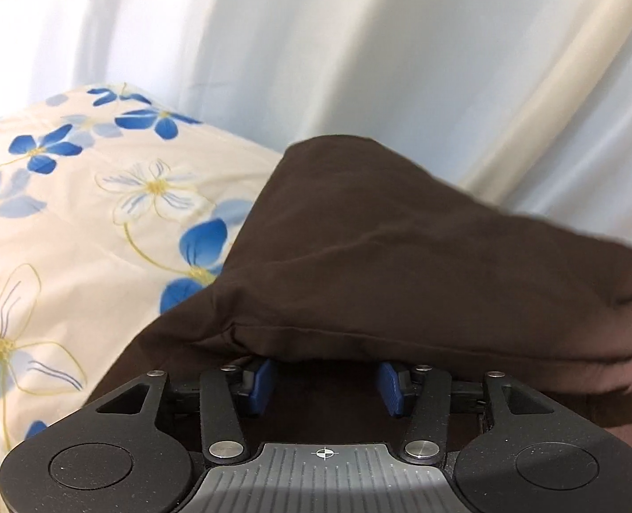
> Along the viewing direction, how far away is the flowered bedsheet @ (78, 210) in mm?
203 millimetres.
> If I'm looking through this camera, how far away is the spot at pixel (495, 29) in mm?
About 278 millimetres.
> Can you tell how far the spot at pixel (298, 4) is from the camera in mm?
Estimated at 309 millimetres.
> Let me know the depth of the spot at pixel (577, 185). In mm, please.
The camera is 342 millimetres from the spot at pixel (577, 185).
